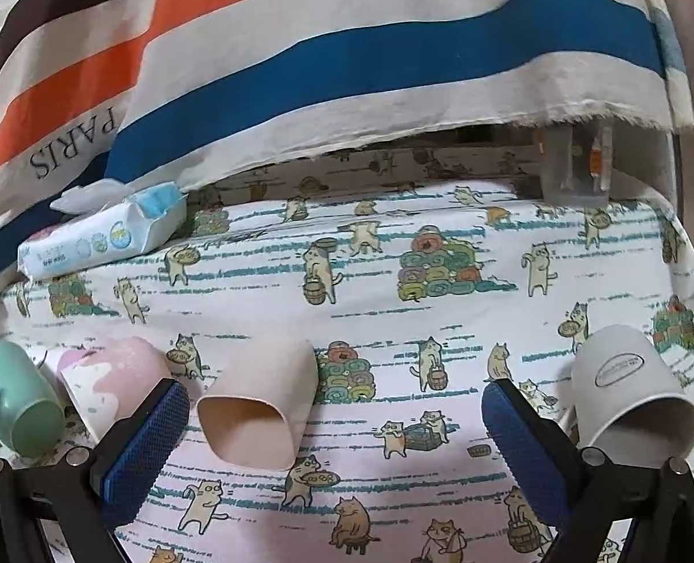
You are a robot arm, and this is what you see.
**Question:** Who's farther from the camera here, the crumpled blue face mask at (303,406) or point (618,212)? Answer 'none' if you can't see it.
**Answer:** none

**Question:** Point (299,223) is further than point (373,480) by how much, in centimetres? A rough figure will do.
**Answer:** My estimate is 13 cm.

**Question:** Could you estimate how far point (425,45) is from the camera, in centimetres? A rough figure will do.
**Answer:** It's roughly 27 cm from the lens.

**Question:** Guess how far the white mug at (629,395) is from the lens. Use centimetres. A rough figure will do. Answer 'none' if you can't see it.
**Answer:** About 14 cm.

